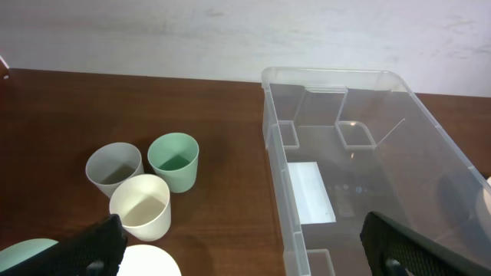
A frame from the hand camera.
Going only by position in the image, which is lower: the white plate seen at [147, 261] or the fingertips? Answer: The white plate seen at [147, 261]
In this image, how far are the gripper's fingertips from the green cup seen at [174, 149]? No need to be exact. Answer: 0.35 meters
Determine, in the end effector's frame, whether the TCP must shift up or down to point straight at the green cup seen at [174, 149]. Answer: Down
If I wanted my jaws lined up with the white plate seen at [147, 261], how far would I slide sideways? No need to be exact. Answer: Left 0.13 meters
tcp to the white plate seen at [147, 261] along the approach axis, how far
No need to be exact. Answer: 0.15 meters
